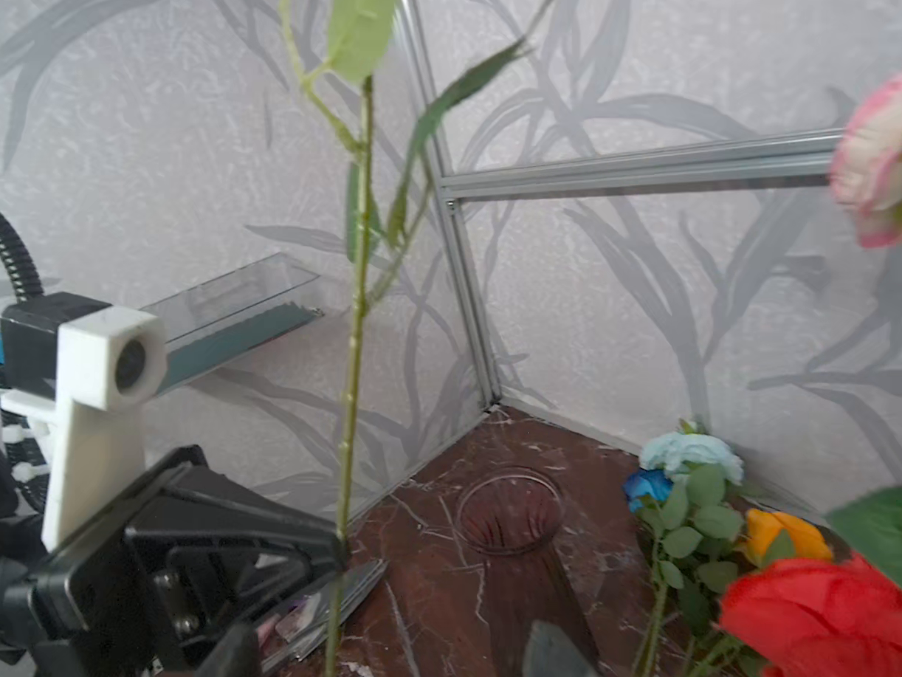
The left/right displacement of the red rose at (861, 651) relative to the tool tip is 159 mm to the right.
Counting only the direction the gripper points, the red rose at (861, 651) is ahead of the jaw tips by 44 mm.
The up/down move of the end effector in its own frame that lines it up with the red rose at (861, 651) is 67 mm down.
